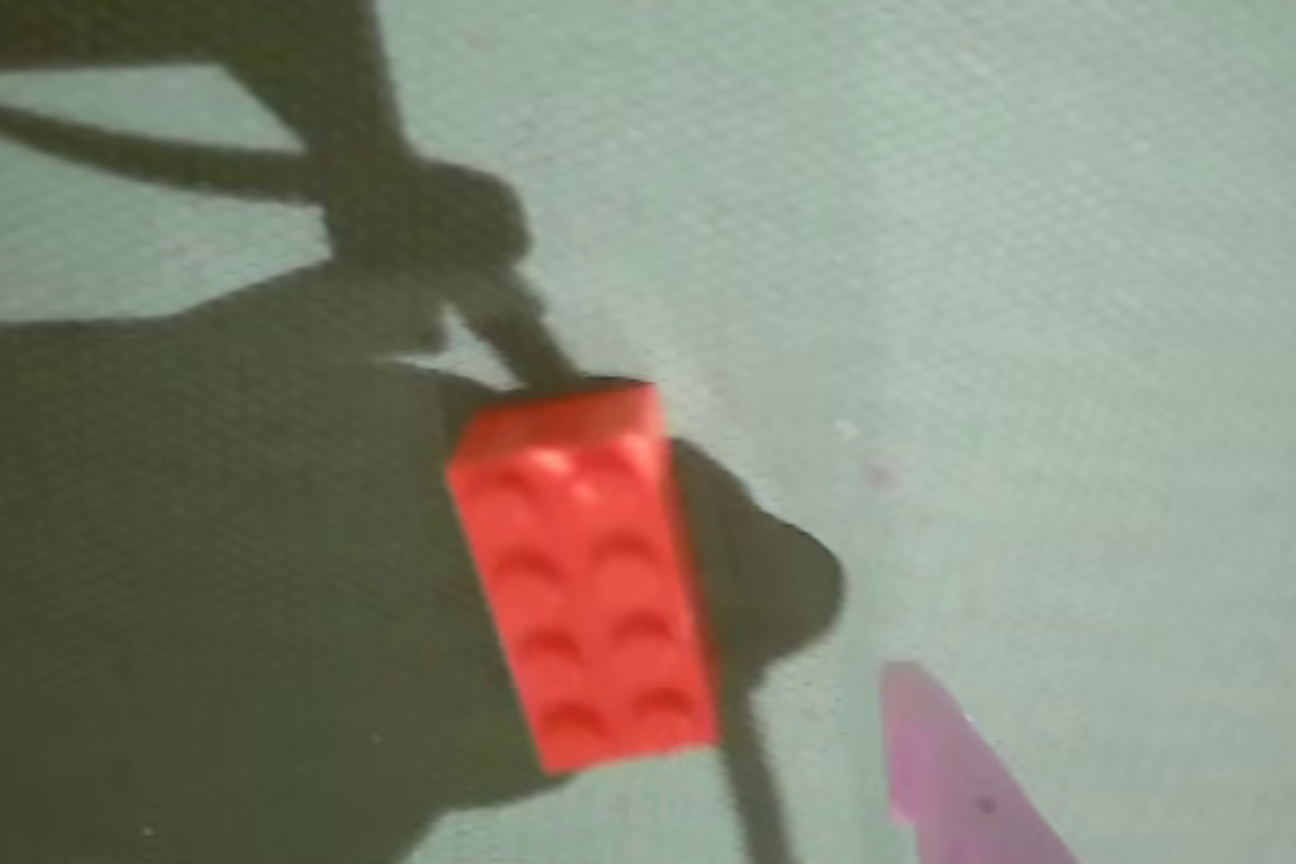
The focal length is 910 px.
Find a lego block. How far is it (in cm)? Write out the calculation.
Pixel: (557, 480)
Edge pixels: (545, 401), (617, 757)
Span in the image = sqrt((617 - 545)**2 + (757 - 401)**2) = 363 px
Physical span ~ 3.3 cm
Distance from the camera = focal length * physical span / span in the image = 910 * 3.3 / 363 = 8.3 cm
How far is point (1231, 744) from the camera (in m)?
0.11
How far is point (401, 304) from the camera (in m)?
0.08
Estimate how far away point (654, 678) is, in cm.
8.2
